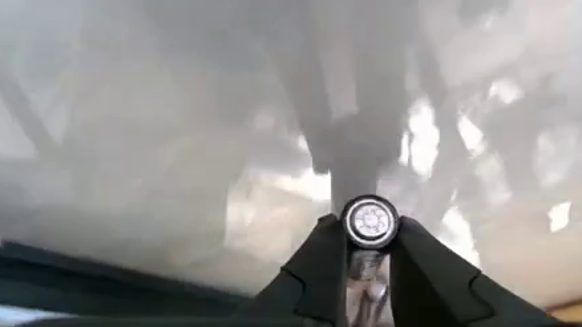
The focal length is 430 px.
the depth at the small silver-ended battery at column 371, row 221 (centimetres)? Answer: around 9.5 centimetres
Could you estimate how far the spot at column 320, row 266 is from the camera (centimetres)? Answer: around 7.8 centimetres
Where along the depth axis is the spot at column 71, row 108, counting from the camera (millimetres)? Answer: around 89 millimetres
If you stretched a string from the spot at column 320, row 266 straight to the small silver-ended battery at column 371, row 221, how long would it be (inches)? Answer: around 0.9 inches
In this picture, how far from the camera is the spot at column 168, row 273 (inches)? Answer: around 6.3 inches
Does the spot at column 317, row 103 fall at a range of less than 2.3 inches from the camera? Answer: nope
